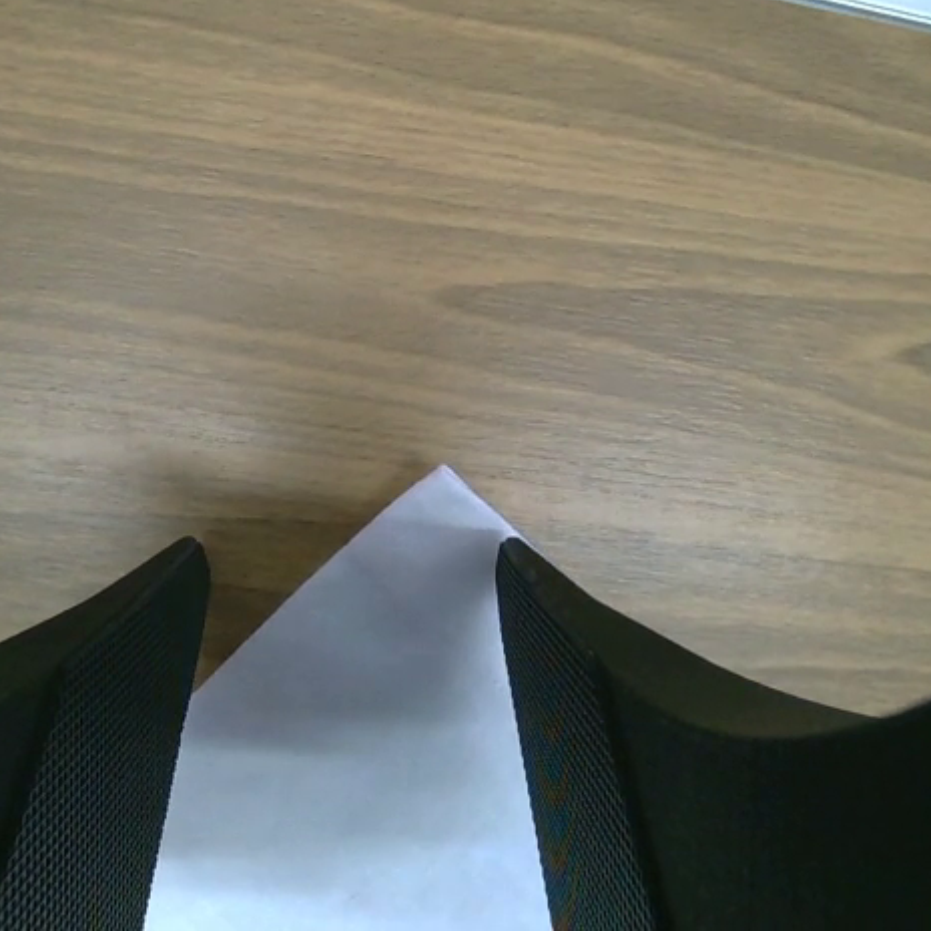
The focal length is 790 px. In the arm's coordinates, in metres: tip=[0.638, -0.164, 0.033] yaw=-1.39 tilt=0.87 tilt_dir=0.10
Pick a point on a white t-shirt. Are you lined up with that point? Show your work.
White t-shirt: pixel (366, 751)
Going straight down, the gripper lands at: (345, 554)
Gap right in the picture ≈ 0.004 m
Gap up in the picture ≈ -0.040 m
Picture right, in the arm's axes = (cos(yaw), sin(yaw)) = (cos(-1.39), sin(-1.39)) = (0.180, -0.984)
Picture up, in the arm's axes = (-sin(yaw), cos(yaw)) = (0.984, 0.180)
Move = gap right × picture right + gap up × picture up = 0.004 × (0.180, -0.984) + (-0.040) × (0.984, 0.180) = (-0.039, -0.011) m
Goal = tip + move = (0.638, -0.164) + (-0.039, -0.011) = (0.599, -0.175) m
Length of the move = √((-0.039)² + (-0.011)²) = 0.041 m
Lined up (within 0.02 m)? 0.041 ≥ 0.02, so no
